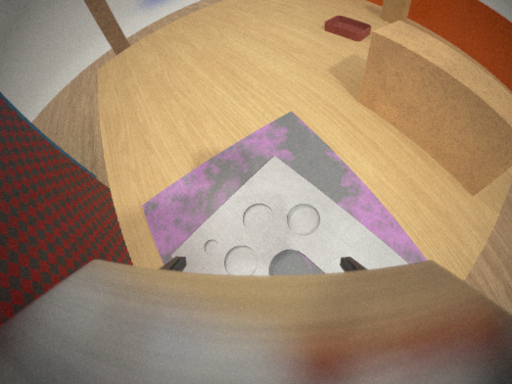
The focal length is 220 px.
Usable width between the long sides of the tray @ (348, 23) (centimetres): 7
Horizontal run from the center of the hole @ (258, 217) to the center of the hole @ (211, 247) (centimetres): 6
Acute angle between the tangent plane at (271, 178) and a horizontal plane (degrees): 0
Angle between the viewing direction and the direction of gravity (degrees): 27
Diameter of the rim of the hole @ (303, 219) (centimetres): 4
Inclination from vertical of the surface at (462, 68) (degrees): 90
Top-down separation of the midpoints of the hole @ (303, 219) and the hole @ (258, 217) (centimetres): 5
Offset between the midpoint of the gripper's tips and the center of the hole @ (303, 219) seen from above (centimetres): 6
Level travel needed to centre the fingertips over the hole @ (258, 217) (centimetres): 6
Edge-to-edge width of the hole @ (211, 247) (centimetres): 2
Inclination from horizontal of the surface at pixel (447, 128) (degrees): 90
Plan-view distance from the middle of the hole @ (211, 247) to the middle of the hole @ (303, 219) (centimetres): 10
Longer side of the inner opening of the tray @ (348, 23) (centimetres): 9
